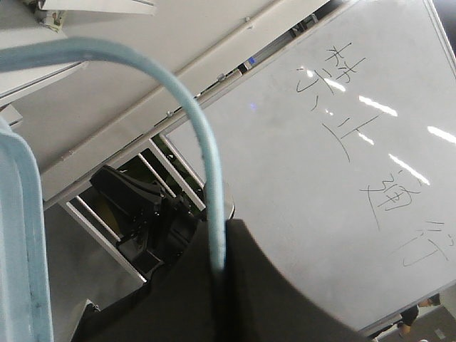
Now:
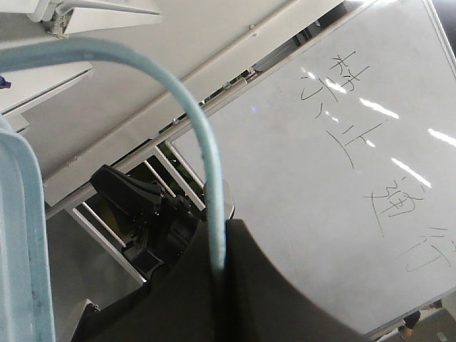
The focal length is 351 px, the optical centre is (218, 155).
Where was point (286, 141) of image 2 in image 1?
[282, 134]
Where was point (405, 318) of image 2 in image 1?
[402, 313]
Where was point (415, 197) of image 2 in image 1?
[411, 190]
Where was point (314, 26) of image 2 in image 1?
[310, 18]
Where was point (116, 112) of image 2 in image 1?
[111, 106]
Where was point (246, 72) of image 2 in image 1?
[242, 65]
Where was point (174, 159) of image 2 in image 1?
[170, 155]
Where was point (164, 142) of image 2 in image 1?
[158, 136]
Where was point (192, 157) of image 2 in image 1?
[186, 151]
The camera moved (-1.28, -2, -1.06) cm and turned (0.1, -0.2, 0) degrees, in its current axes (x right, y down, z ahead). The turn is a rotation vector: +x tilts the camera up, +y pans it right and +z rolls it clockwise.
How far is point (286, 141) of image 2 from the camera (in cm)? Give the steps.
In image 1: (282, 134)
Lens distortion: small
Corrected for the turn = (282, 134) rotated by (-0.1, 0.2, 0) degrees = (283, 135)
Disparity in y = 135 - 141 = -6 px, too small to triangulate
Depth ≈ 112.2 cm
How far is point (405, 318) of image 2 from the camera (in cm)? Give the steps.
In image 1: (402, 313)
Lens distortion: small
Corrected for the turn = (402, 313) rotated by (-0.1, 0.2, 0) degrees = (404, 314)
Disparity in y = 314 - 318 = -4 px, too small to triangulate
Depth ≈ 130.8 cm
